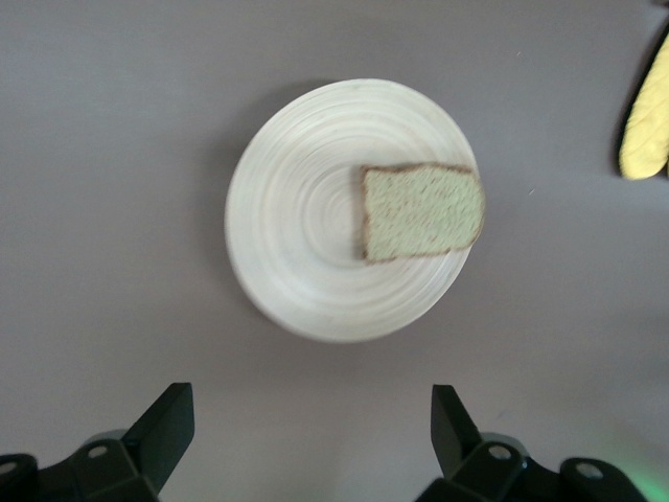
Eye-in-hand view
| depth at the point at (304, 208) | 468 millimetres |
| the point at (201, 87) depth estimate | 409 millimetres |
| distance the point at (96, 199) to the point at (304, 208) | 216 millimetres |
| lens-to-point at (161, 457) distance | 124 millimetres |
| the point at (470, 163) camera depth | 480 millimetres |
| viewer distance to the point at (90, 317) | 441 millimetres |
